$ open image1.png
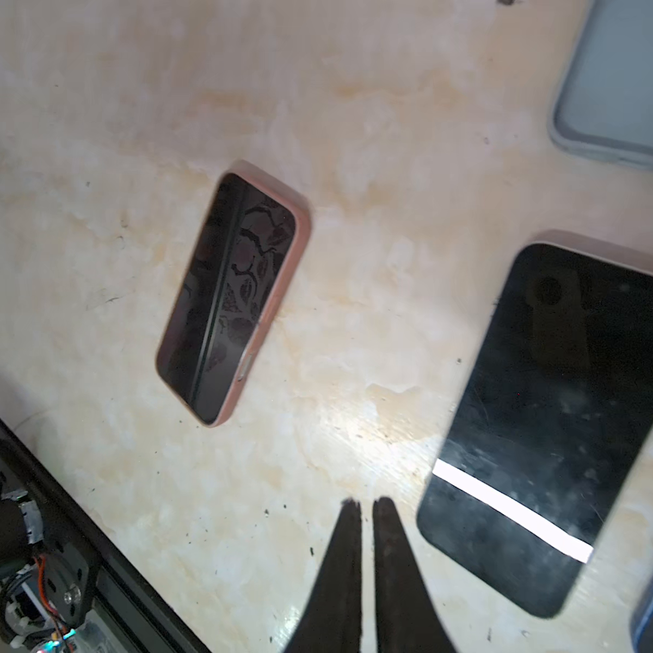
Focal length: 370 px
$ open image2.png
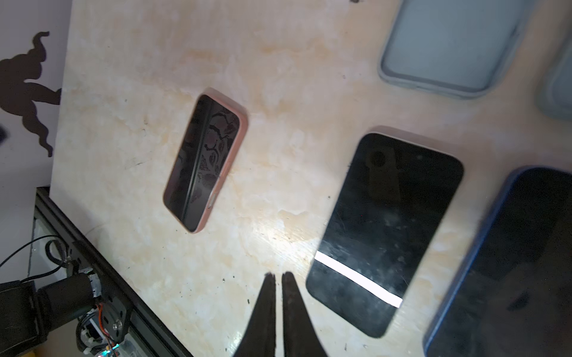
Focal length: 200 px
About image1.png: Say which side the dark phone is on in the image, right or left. right
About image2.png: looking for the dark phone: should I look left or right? right
